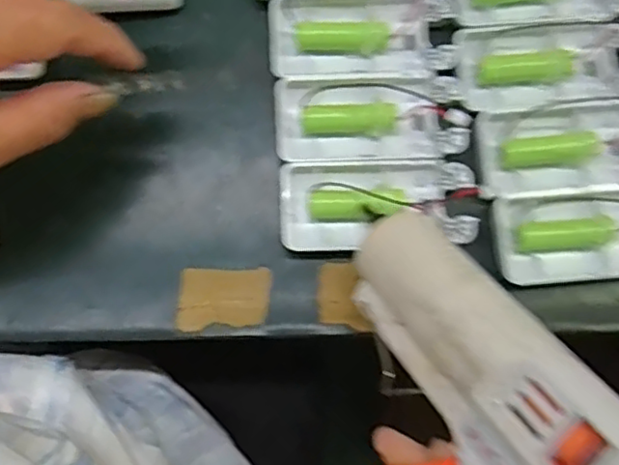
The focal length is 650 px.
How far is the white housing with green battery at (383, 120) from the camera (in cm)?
34.0
